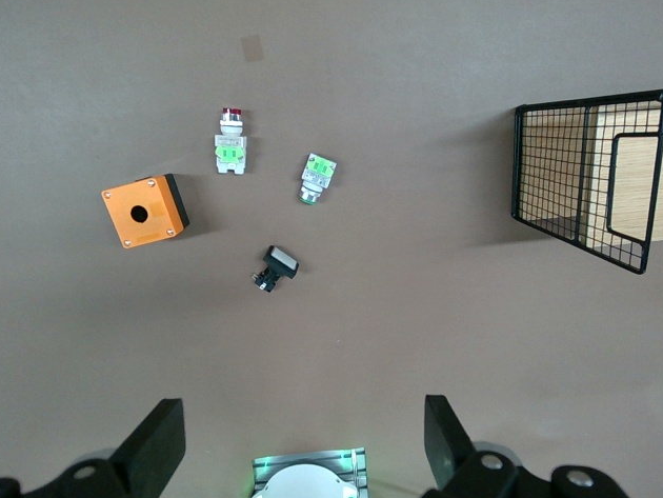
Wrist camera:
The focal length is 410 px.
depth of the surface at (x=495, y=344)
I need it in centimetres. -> Maybe 65.8 cm.
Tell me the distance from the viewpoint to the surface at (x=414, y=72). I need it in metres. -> Approximately 0.538 m.
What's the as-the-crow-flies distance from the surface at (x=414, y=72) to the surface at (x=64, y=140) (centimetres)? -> roughly 47.4 cm
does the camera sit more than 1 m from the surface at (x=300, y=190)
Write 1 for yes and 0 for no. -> 0
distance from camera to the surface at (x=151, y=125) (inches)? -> That's 21.4 in.
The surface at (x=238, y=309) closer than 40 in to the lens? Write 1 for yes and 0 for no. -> 1
